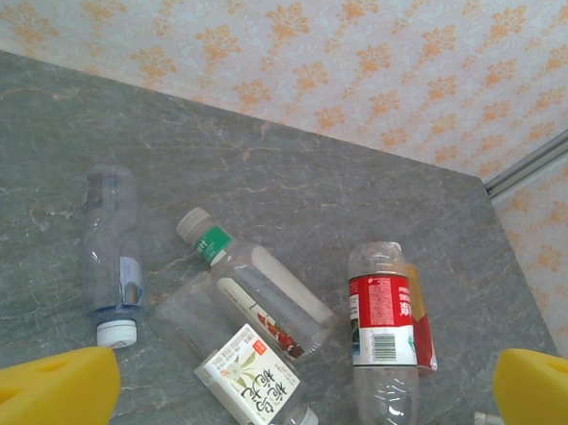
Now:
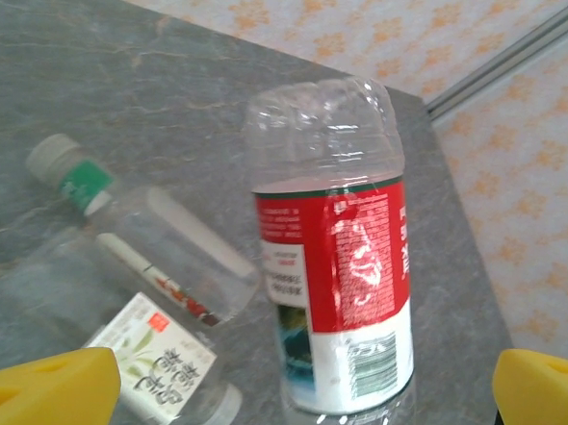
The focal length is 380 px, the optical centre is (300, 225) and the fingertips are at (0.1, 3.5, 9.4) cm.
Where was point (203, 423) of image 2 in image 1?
out of view
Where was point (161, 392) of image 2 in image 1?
[259, 402]
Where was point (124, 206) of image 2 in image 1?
[235, 260]
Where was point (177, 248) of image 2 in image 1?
[273, 294]
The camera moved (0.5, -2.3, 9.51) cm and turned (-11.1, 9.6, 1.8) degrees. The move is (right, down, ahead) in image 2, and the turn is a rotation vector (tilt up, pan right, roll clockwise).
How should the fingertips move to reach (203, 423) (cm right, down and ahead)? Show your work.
Same point in image 1: out of view, so can't triangulate
Estimated depth ≈ 28.9 cm
Right of the camera = (x − centre x) × depth ÷ focal length = (203 − 300) × 28.9 ÷ 380 = -7.4 cm
Down from the camera = (y − centre y) × depth ÷ focal length = (423 − 225) × 28.9 ÷ 380 = 15.1 cm
From the fingertips = (right, down, depth) − fingertips = (-7.4, 15.1, 28.9) − (0.1, 3.5, 9.4) = (-7.5, 11.6, 19.5) cm
Would the fingertips close on that exact spot? no
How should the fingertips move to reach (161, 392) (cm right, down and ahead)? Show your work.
Same point in image 1: (259, 402)
Lens distortion: small
Corrected for the turn = (259, 402) rotated by (11.1, -9.6, -1.8) degrees = (202, 325)
Shift in y = 325 − 392 = -67 px
Pixels from centre = 325 − 225 = 100 px
Depth = (focal length × move down − pixels from centre × move ahead) ÷ shift = (380 × (-2.3) − 100 × 9.51) ÷ (-67) = (-874 − 951) ÷ (-67) = -1825 ÷ (-67) = 27.2 cm
Right of the camera ≈ -10.1 cm
Down from the camera ≈ 12.1 cm
From the fingertips = (right, down, depth) − fingertips = (-10.1, 12.1, 27.2) − (0.1, 3.5, 9.4) = (-10.2, 8.6, 17.8) cm
Would the fingertips close on that exact spot? no
